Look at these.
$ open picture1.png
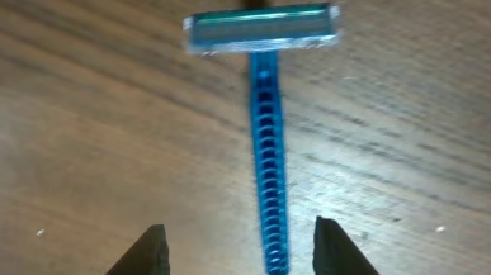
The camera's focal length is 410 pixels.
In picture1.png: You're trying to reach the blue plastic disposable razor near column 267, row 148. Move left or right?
Right
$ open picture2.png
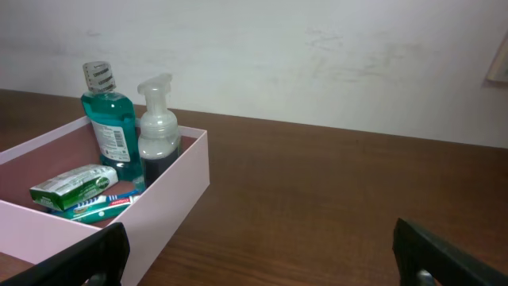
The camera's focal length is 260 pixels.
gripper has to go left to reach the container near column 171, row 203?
Yes
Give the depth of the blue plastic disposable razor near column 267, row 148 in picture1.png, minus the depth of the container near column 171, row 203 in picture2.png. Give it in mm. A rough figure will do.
-145 millimeters
